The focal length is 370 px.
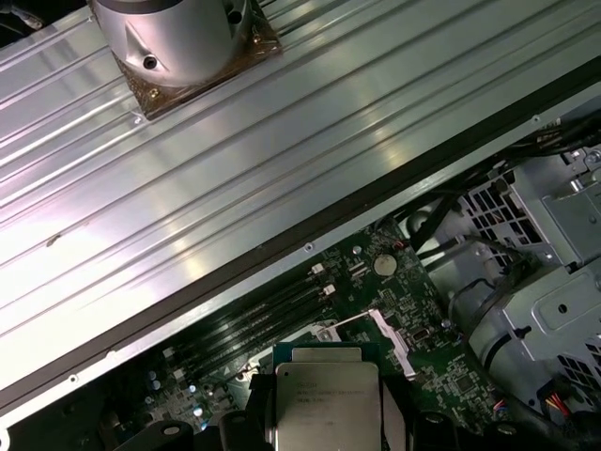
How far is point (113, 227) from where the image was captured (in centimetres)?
37.6

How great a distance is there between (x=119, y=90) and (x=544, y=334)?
0.44 metres

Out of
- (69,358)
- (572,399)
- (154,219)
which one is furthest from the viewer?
(154,219)

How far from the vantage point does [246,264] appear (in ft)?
0.62

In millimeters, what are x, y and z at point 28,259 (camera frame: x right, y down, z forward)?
(-279, 30, 376)

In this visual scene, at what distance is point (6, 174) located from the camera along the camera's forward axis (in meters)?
0.39

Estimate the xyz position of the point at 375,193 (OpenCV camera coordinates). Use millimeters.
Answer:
(39, -19, 193)

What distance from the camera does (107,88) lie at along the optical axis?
0.39 metres

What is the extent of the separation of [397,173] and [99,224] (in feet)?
1.04

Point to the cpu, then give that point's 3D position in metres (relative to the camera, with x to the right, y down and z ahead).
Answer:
[325, 399], at (0.010, 0.066, 0.143)

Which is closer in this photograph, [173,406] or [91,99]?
[173,406]

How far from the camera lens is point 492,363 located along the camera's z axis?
1.094 feet

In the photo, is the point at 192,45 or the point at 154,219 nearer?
the point at 192,45

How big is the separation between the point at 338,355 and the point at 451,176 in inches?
4.31

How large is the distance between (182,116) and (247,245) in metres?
0.15

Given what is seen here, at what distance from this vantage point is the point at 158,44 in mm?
328

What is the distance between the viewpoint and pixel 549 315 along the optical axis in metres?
0.25

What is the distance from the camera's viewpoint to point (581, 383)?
12.14 inches
